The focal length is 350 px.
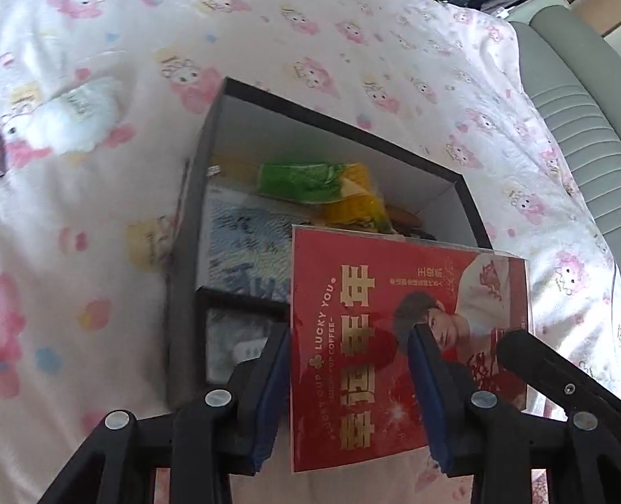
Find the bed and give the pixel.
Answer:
[68, 45]

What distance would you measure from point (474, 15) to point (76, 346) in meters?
1.456

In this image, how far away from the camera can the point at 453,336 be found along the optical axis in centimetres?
13.5

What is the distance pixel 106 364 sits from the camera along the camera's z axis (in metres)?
0.203

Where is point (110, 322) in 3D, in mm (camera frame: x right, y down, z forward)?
(-145, 50, 217)

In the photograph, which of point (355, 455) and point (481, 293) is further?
point (481, 293)

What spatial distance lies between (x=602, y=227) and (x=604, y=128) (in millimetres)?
343

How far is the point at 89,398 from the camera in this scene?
183 mm

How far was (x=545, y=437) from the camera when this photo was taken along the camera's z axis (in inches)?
2.32

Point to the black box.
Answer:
[187, 237]

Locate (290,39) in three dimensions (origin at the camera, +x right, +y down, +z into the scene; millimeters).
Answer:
(-40, -340, 488)

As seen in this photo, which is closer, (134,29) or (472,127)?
(134,29)

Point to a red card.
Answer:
(397,329)

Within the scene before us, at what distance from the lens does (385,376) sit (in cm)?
11.6

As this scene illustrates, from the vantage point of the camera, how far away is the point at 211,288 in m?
0.219

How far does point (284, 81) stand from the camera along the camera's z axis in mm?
434

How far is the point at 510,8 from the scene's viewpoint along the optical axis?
1.025m

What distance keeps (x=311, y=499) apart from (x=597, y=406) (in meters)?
0.209

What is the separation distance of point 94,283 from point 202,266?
86mm

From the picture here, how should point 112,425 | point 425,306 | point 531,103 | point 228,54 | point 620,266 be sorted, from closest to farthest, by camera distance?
point 112,425
point 425,306
point 228,54
point 620,266
point 531,103
